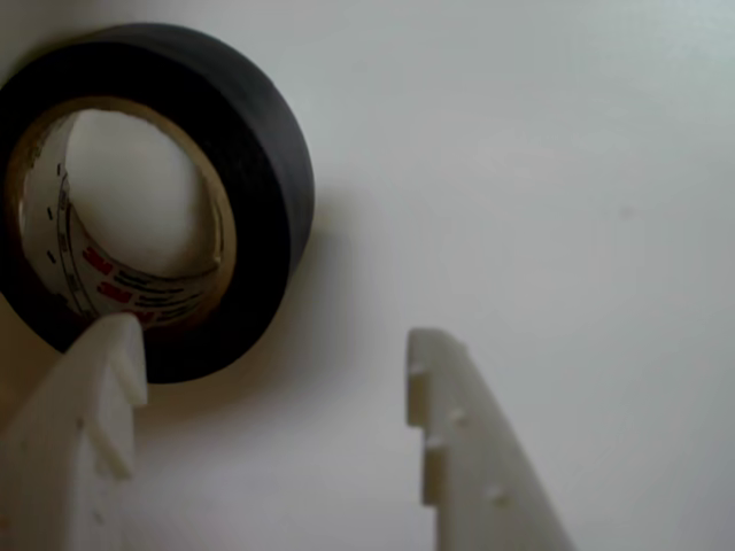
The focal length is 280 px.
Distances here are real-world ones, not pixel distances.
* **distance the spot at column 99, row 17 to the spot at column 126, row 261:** 9.9 cm
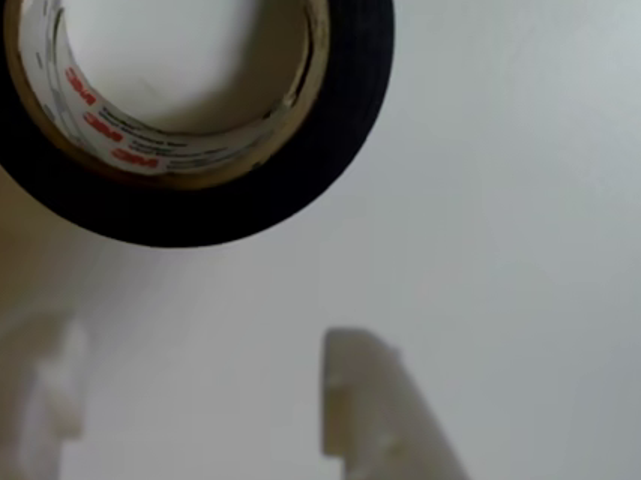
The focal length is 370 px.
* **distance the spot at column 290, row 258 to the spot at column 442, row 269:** 6.4 cm
